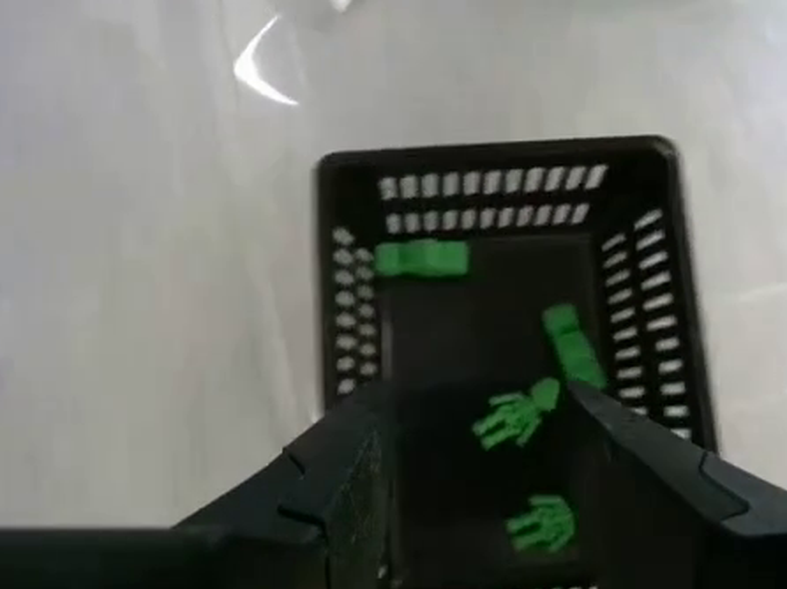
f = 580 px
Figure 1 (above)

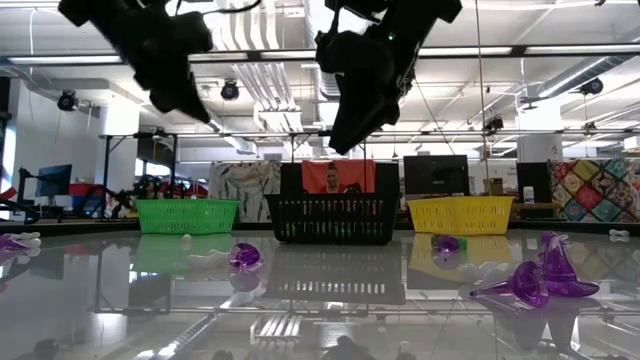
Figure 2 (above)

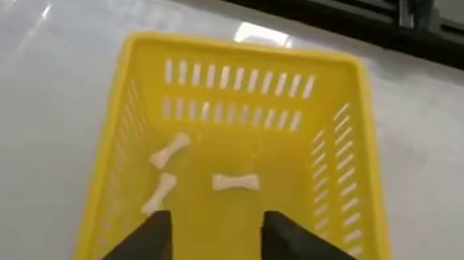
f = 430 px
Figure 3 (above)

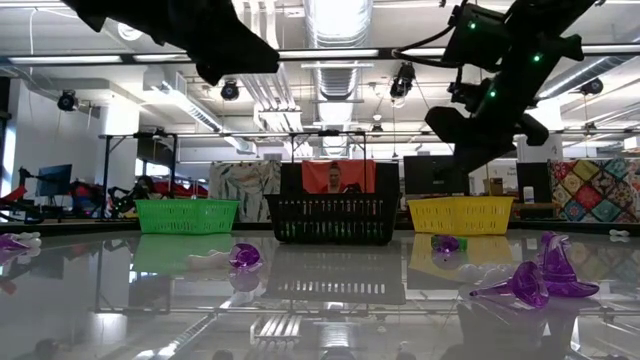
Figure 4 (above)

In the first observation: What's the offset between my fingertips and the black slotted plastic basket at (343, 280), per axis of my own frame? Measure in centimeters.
About 3.9 cm to the left, 0.1 cm up and 7.8 cm forward.
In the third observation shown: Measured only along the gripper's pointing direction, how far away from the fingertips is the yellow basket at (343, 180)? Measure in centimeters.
That'd be 8.0 cm.
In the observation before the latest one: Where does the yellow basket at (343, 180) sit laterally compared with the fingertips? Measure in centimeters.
That's 6.0 cm to the right.
